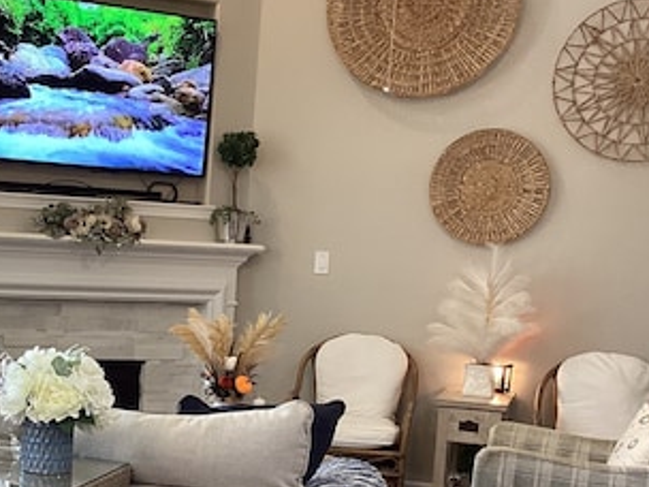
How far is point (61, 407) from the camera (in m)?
2.80
